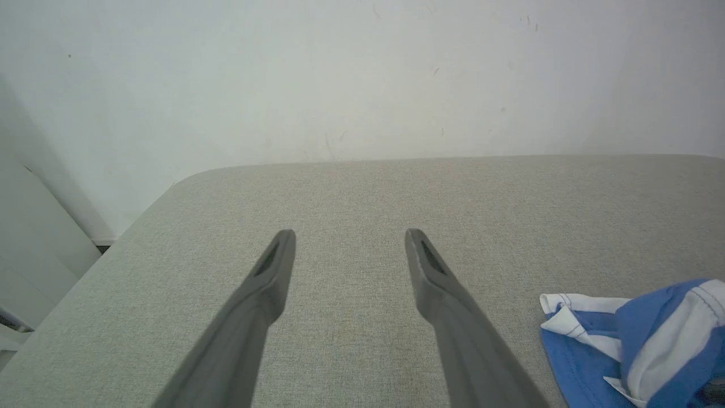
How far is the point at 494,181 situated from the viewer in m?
0.409

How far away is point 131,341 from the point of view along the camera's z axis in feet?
0.834

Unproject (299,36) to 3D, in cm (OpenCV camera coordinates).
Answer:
(-12.2, -35.0, 52.7)

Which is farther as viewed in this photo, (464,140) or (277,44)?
(464,140)

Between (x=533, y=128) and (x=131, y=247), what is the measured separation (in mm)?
782

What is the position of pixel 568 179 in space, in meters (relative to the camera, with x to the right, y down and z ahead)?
(0.306, -0.058, 0.407)

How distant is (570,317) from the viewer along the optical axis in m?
0.200

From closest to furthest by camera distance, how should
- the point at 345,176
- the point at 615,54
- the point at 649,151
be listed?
1. the point at 345,176
2. the point at 615,54
3. the point at 649,151

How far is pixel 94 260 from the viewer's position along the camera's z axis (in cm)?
88.5

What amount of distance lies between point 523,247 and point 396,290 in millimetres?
148

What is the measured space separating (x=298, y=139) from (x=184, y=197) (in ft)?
0.947

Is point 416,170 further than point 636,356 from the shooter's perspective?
Yes

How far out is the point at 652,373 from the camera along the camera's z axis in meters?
0.168

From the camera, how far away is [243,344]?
0.208ft

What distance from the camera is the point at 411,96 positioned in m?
0.586

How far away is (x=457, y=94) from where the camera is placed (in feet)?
1.906

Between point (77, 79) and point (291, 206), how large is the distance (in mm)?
643

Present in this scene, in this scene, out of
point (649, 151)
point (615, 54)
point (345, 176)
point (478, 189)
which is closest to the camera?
point (478, 189)

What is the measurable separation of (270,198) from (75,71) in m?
0.597

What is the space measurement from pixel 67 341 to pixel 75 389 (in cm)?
6.6

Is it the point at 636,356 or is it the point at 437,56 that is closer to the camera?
the point at 636,356

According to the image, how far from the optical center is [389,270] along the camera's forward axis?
28.5 centimetres

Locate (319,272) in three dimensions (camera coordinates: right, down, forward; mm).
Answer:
(-45, 57, 291)
